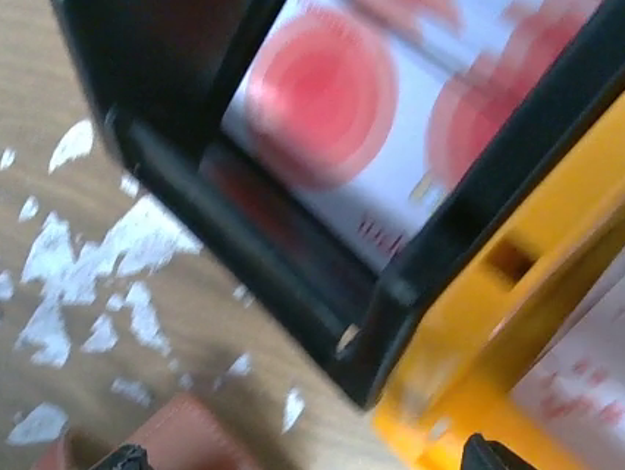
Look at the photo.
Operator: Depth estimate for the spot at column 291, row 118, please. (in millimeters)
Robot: Around 184 millimeters.
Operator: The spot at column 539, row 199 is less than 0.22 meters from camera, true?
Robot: yes
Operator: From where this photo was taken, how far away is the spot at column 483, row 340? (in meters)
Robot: Approximately 0.093 meters.
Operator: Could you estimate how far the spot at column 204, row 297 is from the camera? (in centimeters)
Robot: The spot at column 204, row 297 sits about 20.8 centimeters away.
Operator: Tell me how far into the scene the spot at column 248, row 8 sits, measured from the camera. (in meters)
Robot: Approximately 0.183 meters.
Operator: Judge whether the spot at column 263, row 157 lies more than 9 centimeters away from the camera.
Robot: yes
